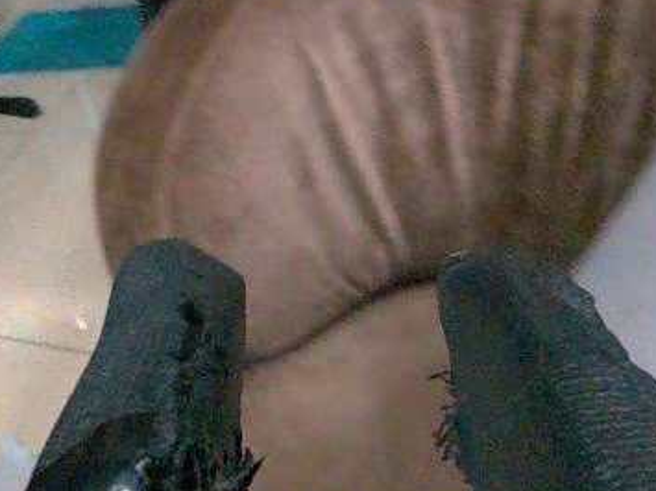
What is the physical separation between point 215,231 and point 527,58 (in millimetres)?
270

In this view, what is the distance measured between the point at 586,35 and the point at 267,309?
317 millimetres

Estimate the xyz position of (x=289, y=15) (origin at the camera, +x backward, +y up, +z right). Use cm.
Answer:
(-54.4, 17.0, -2.9)

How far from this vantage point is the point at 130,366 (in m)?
0.068

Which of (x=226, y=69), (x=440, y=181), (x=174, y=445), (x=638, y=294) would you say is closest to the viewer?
(x=174, y=445)

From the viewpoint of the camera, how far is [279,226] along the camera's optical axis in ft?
1.875

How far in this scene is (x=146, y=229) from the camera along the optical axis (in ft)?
1.761

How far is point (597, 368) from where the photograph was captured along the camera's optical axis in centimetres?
7.0

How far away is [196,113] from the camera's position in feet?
1.724

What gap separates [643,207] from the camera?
15.73 inches

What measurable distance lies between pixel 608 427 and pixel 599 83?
545mm

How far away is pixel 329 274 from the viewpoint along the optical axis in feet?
2.044

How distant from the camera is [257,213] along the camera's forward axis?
557 millimetres

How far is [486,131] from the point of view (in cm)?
59.8

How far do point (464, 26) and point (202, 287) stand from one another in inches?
20.92

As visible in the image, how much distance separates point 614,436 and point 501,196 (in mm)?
573

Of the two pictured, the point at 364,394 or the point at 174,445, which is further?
the point at 364,394

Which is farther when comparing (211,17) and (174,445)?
(211,17)

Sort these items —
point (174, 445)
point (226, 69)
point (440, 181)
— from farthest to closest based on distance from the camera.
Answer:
point (440, 181)
point (226, 69)
point (174, 445)

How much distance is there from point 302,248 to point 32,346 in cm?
72.2

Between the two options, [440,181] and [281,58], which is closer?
[281,58]

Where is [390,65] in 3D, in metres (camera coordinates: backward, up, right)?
(-0.573, 0.139, 0.047)

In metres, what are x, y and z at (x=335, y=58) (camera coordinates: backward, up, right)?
(-0.558, 0.141, 0.005)
